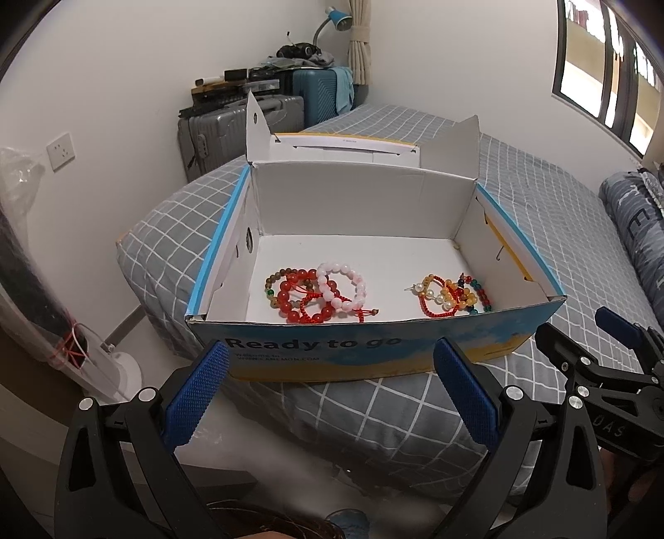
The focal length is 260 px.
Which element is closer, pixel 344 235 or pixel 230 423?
pixel 344 235

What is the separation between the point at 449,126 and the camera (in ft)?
3.20

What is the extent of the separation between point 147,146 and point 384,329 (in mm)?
937

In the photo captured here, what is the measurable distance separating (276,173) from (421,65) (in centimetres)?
121.7

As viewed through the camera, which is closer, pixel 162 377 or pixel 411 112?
pixel 162 377

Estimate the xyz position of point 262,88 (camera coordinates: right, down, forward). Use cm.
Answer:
(-25.2, -69.5, 75.2)

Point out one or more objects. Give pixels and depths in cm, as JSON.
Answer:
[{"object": "box", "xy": [365, 353], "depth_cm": 19.0}]

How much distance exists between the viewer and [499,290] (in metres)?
0.29

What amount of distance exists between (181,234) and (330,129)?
2.298ft

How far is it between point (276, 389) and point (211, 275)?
0.16 meters

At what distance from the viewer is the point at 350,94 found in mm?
1058

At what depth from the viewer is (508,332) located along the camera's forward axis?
204 millimetres

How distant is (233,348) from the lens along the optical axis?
6.79 inches

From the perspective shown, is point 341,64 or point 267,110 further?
point 341,64

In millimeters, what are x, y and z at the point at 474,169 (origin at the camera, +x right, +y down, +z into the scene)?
(230, -165, 337)

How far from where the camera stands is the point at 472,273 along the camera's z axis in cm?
35.7

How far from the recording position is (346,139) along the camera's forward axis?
0.52m

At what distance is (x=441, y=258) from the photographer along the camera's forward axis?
0.37 metres
